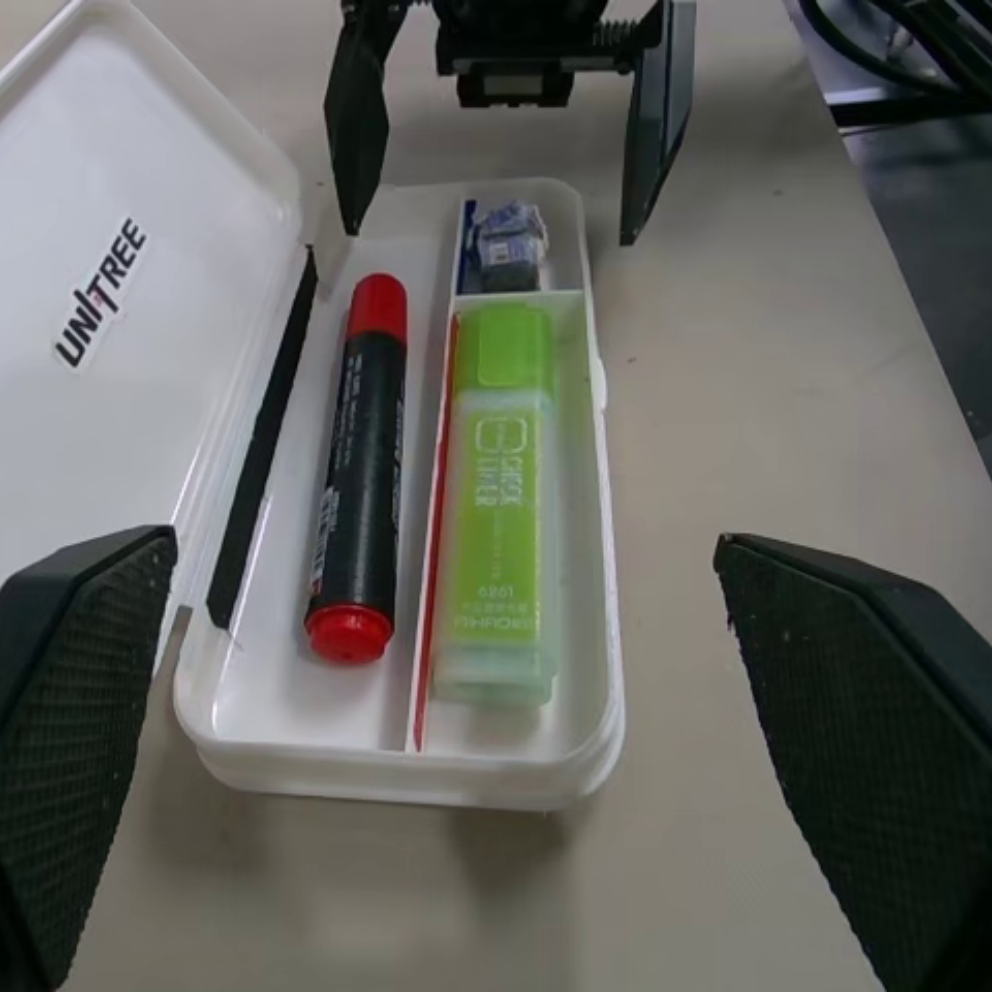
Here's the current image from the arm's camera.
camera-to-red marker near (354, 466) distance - 19.3 cm.
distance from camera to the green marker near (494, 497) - 18.3 cm.
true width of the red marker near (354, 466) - 1.7 cm.
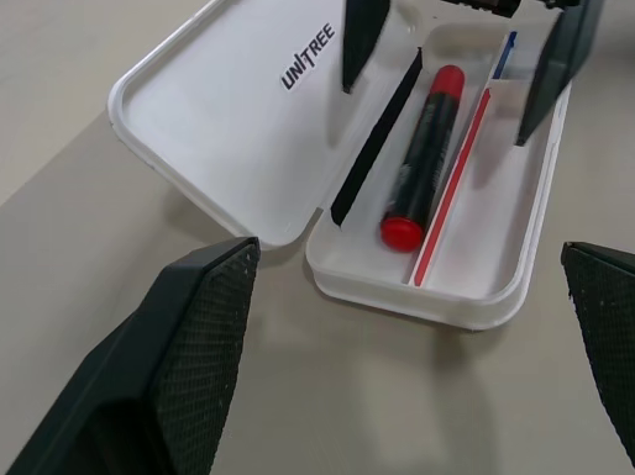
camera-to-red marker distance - 22.5 cm.
